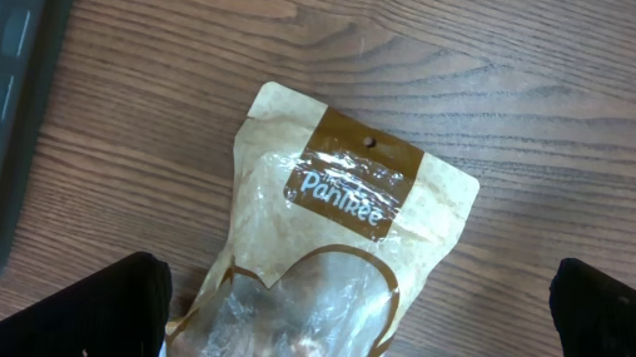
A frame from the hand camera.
what's the forward distance to the brown snack pouch from the fingertips along the approach axis
A rough figure will do. Reply in plain English.
Answer: Only counting the approach direction, the brown snack pouch is forward of the fingertip plane by 135 millimeters.
